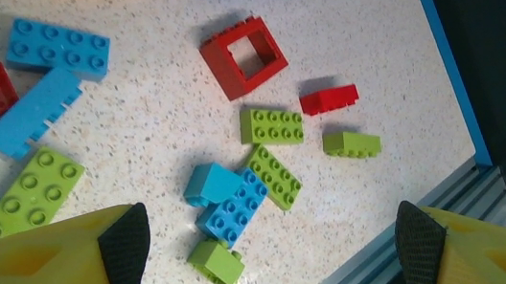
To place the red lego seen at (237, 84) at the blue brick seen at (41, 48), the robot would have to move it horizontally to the left in the image.
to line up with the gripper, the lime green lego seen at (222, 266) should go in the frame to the right.
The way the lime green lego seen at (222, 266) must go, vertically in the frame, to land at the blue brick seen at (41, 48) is up.
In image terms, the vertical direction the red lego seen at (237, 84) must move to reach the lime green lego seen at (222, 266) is down.
